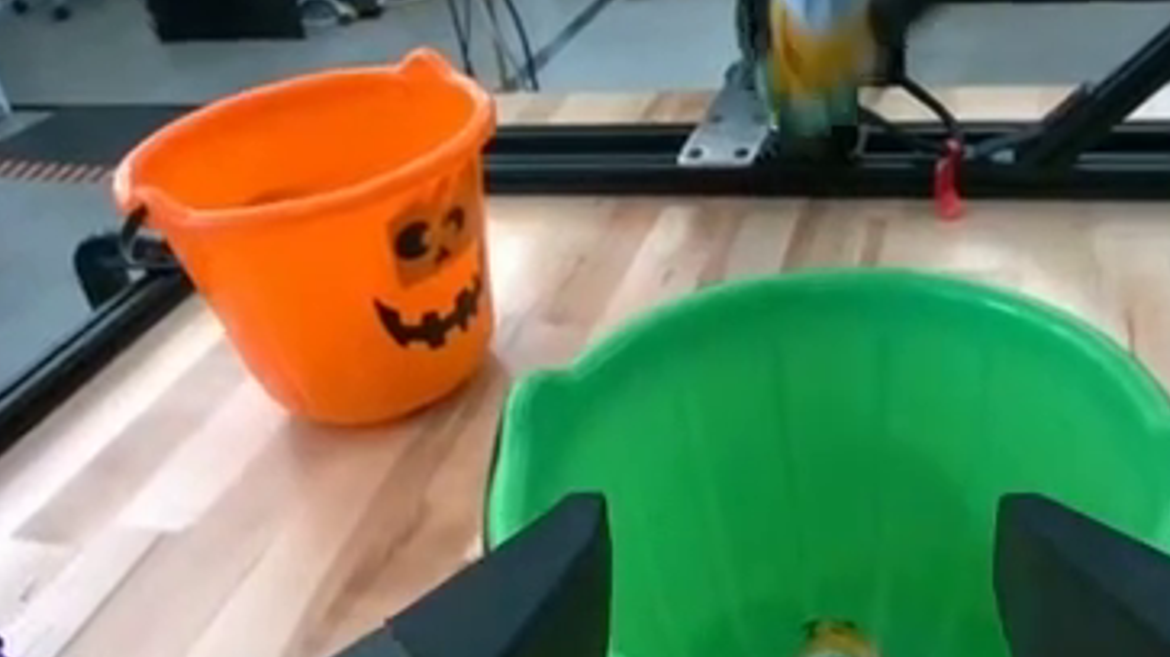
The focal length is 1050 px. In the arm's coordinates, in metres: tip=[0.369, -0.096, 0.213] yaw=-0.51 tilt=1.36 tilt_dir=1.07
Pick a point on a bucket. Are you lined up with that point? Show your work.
Bucket: pixel (807, 420)
Spot straight below the gripper: below the picture
Offset right in the picture ≈ 0.013 m
Offset up in the picture ≈ 0.190 m
Picture right, in the arm's axes = (cos(yaw), sin(yaw)) = (cos(-0.51), sin(-0.51)) = (0.873, -0.488)
Picture up, in the arm's axes = (-sin(yaw), cos(yaw)) = (0.488, 0.873)
Move = offset right × picture right + offset up × picture up = 0.013 × (0.873, -0.488) + 0.190 × (0.488, 0.873) = (0.104, 0.160) m
Target = tip + move = (0.369, -0.096) + (0.104, 0.160) = (0.473, 0.064) m
Length of the move = √(0.104² + 0.160²) = 0.191 m
Lined up (within 0.02 m)? 0.191 ≥ 0.02, so no
